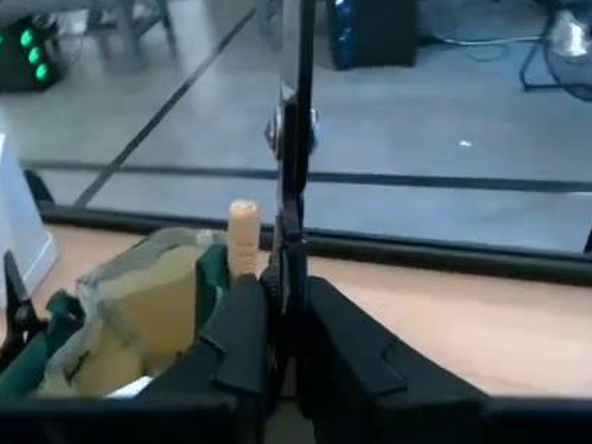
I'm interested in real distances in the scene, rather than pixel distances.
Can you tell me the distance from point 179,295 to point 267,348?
23.2 cm

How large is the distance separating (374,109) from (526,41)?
1.038 m

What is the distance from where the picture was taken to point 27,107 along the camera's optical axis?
9.795 feet

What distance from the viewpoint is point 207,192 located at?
203.0cm

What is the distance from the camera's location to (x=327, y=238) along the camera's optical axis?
45.9cm

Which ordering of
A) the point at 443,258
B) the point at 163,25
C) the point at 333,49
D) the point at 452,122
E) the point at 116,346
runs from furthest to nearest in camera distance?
the point at 163,25 → the point at 333,49 → the point at 452,122 → the point at 443,258 → the point at 116,346

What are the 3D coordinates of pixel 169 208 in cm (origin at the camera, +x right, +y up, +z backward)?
(-54.0, 5.7, -196.9)

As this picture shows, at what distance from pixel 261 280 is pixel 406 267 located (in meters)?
0.352

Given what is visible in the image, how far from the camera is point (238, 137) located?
2.360m

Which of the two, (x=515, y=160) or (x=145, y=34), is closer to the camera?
(x=515, y=160)

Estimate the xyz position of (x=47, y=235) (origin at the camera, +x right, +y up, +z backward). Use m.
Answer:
(-0.271, -0.014, -0.490)

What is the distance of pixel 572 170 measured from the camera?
6.147 ft

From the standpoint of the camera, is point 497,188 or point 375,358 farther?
point 497,188

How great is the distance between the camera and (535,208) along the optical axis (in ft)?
5.697

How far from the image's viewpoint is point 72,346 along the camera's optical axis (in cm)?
24.7

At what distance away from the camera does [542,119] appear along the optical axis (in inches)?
84.93

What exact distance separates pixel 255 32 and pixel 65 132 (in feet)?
5.146

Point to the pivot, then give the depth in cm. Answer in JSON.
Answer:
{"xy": [292, 132], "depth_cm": 8.6}
